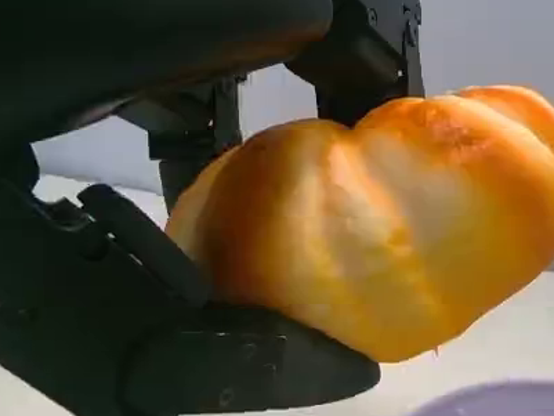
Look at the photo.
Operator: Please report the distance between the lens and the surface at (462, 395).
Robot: Approx. 10.0 inches.
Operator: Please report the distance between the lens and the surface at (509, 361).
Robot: Approx. 13.3 inches.
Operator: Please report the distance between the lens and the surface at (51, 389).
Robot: Approx. 3.3 inches.
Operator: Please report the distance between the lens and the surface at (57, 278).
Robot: Approx. 3.2 inches.
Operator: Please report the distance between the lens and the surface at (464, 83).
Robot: Approx. 17.1 inches.
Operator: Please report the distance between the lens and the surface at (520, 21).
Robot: Approx. 16.0 inches.
